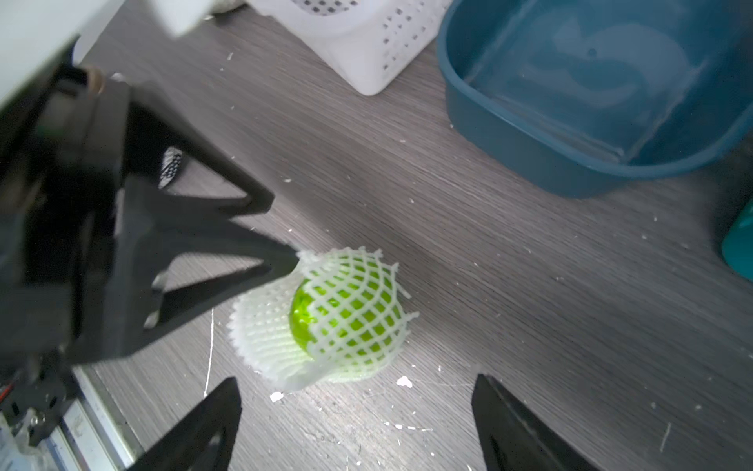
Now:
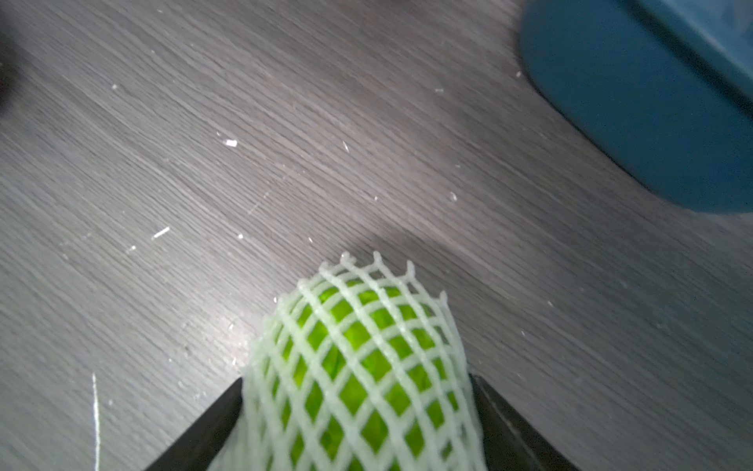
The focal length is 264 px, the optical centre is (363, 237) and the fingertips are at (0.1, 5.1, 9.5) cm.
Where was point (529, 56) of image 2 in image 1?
[451, 115]
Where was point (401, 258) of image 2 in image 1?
[379, 239]
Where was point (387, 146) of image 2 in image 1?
[371, 175]
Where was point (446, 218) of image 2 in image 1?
[407, 213]
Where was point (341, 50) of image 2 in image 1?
[347, 125]
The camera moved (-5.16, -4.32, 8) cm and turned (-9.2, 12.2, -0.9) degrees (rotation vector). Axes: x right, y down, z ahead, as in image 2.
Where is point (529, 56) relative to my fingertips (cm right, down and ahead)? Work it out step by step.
In image 1: (451, 115)
Lens distortion: small
With the camera's turn undone = (451, 115) rotated by (9.2, -12.2, 0.9) degrees = (399, 68)
Parallax in x = 399 - 529 = -130 px
Pixels from centre = 399 - 363 = 36 px
Depth = (focal length × move right - pixels from centre × move ahead) / parallax = (264 × (-5.16) - 36 × 8) / (-130) = (-1362.24 - 288) / (-130) = -1650.24 / (-130) = 12.7 cm
Right of the camera ≈ 8.0 cm
Down from the camera ≈ -8.1 cm
From the fingertips = (right, down, depth) - fingertips = (8.0, -8.1, 12.7) - (0.1, 5.1, 9.5) = (7.9, -13.2, 3.2) cm
Is that point where the fingertips would close? no
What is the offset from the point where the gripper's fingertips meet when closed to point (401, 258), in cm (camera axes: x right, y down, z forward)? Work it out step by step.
In image 1: (379, 239)
Lens distortion: small
With the camera's turn undone = (379, 239) rotated by (9.2, -12.2, 0.9) degrees = (322, 196)
Parallax in x = 322 - 401 = -79 px
Pixels from centre = 322 - 363 = -41 px
Depth = (focal length × move right - pixels from centre × move ahead) / parallax = (264 × (-5.16) - (-41) × 8) / (-79) = (-1362.24 - (-328)) / (-79) = -1034.24 / (-79) = 13.1 cm
Right of the camera = (x - centre x) × depth / focal length = (401 - 363) × 13.1 / 264 = 1.9 cm
Down from the camera = (y - centre y) × depth / focal length = (258 - 237) × 13.1 / 264 = 1.0 cm
From the fingertips = (right, down, depth) - fingertips = (1.9, 1.0, 13.1) - (0.1, 5.1, 9.5) = (1.8, -4.1, 3.6) cm
Is that point where the fingertips would close? no
